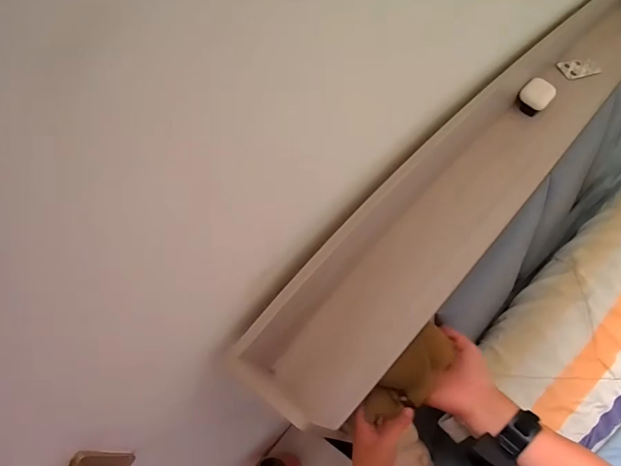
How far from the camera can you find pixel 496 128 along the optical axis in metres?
0.564

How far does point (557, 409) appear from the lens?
633 mm

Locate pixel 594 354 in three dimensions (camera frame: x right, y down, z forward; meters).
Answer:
(0.546, 0.220, 0.669)

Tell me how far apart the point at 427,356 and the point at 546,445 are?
0.573 feet

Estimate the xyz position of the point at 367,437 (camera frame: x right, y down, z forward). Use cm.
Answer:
(6.0, 23.2, 44.5)

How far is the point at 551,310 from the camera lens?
72.4 cm

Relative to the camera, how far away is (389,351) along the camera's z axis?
1.550 ft

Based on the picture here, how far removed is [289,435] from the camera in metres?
0.906

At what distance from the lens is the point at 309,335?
486 millimetres

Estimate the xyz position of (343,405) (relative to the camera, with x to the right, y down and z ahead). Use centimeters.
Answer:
(3.4, 19.4, 45.3)

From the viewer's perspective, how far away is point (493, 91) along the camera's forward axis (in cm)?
57.5

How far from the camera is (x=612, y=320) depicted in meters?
0.694

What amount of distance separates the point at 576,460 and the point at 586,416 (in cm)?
41.3

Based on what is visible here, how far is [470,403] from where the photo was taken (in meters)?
0.424
